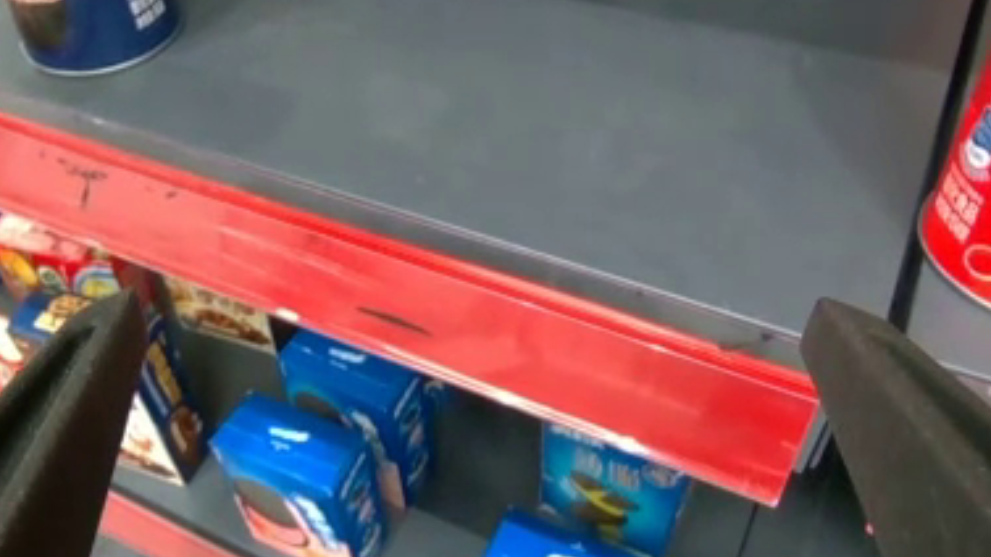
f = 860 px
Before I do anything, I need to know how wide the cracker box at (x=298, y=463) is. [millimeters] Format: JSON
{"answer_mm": 139}
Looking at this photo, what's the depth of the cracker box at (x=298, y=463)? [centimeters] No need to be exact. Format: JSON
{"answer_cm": 57}
